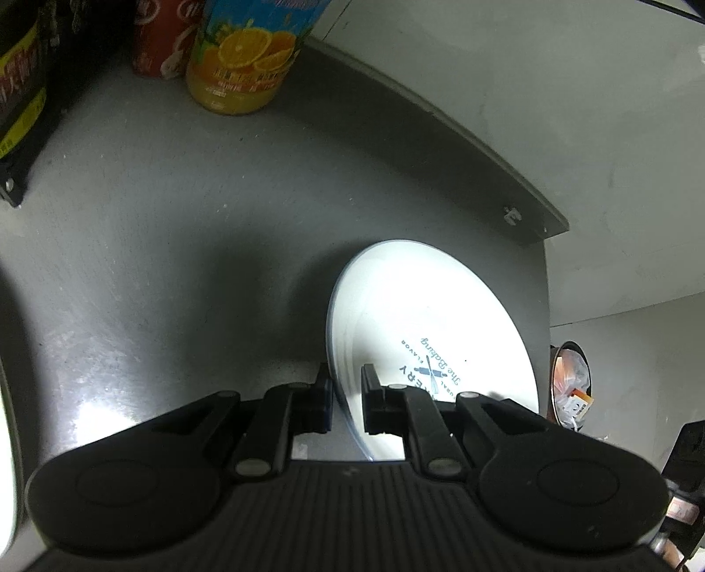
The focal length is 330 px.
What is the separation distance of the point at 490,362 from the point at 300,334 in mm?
130

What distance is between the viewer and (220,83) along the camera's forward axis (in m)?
0.177

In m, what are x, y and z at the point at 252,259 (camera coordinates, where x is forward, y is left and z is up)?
(0.205, 0.064, 0.020)

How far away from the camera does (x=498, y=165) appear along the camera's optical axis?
31.5cm

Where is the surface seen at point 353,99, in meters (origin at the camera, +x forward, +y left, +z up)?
(0.265, -0.001, 0.175)

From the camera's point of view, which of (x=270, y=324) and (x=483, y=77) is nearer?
(x=270, y=324)

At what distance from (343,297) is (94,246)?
6.11 inches

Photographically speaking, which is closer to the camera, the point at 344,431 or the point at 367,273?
the point at 367,273

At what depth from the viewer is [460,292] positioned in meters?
0.215

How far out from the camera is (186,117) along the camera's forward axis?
0.645ft

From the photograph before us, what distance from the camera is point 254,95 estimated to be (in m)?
0.198

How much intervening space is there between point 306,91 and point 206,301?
0.666 feet

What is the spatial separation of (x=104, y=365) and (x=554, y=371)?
2.475 ft

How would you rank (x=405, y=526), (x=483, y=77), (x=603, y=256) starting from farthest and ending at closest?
1. (x=603, y=256)
2. (x=483, y=77)
3. (x=405, y=526)

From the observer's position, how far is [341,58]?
0.228 metres

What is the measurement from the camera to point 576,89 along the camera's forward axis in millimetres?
203

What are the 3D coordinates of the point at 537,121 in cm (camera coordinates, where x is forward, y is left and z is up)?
(25.5, -18.4, 16.8)

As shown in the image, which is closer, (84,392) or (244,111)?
(84,392)

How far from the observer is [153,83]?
0.185m

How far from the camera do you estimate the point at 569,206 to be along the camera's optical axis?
14.19 inches

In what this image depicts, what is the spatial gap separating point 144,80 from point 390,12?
7.90 inches

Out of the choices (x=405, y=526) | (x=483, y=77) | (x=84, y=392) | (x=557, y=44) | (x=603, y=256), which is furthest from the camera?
(x=603, y=256)

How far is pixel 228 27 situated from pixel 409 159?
209 millimetres
